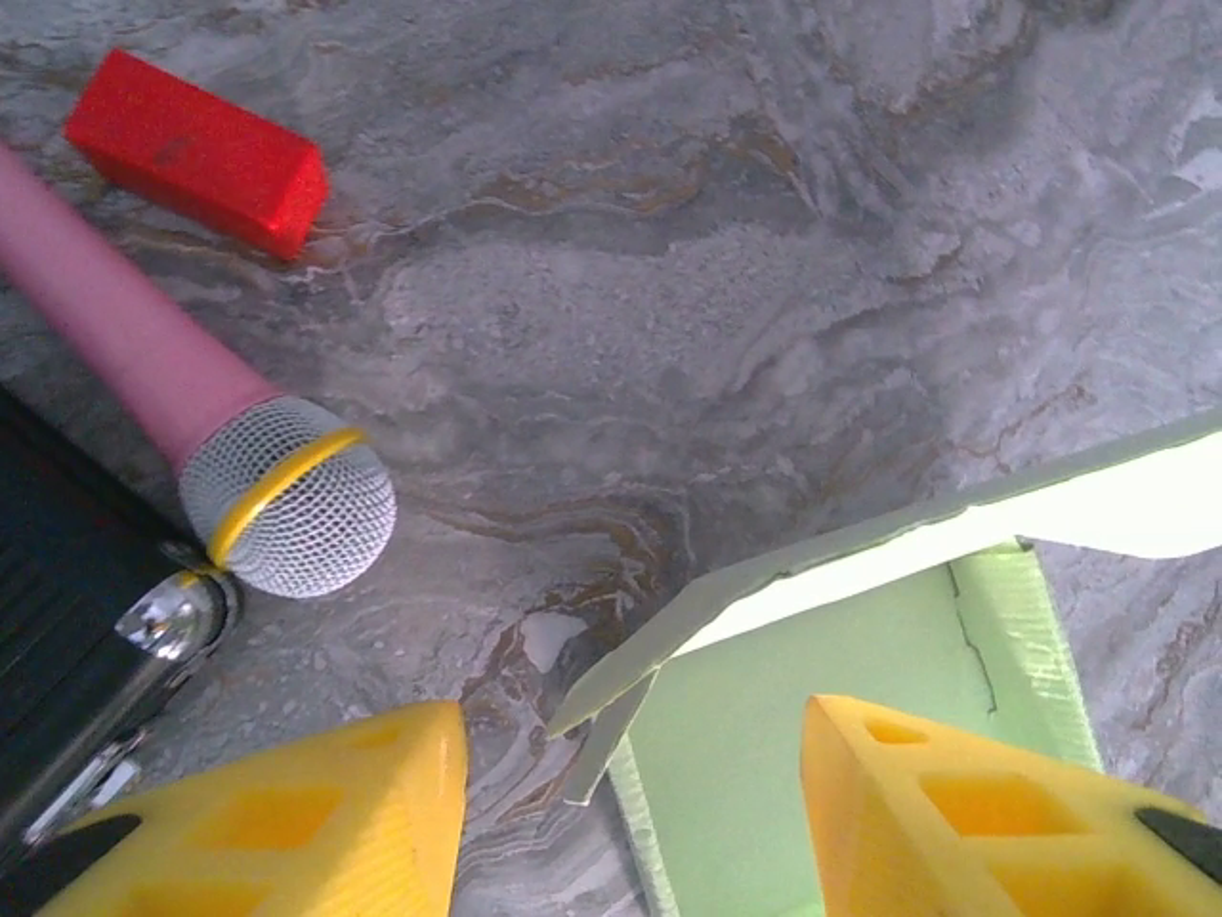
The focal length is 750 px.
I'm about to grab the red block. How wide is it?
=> I'd put it at 0.036 m.
